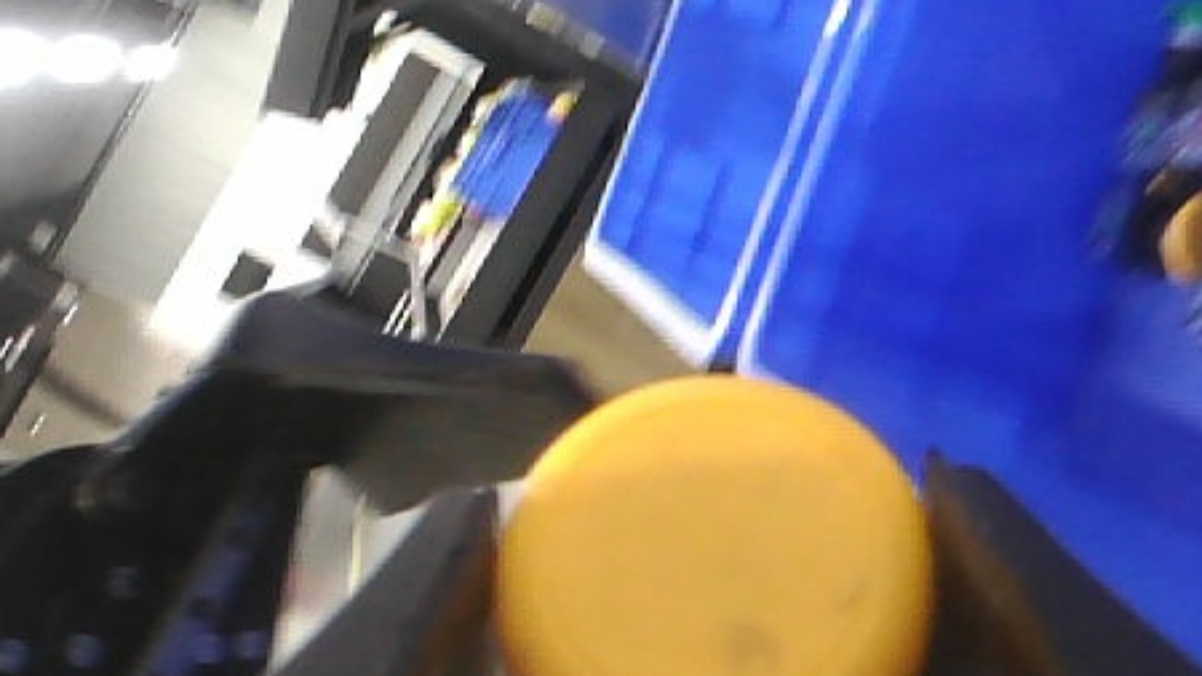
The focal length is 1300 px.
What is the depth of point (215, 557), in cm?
22.1
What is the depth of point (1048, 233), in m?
0.609
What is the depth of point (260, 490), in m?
0.231
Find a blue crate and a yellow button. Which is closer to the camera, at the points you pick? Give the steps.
Blue crate: at (727, 113), depth ≈ 108.3 cm
Yellow button: at (714, 554), depth ≈ 10.1 cm
Comparison: 10.1 < 108.3
Answer: yellow button
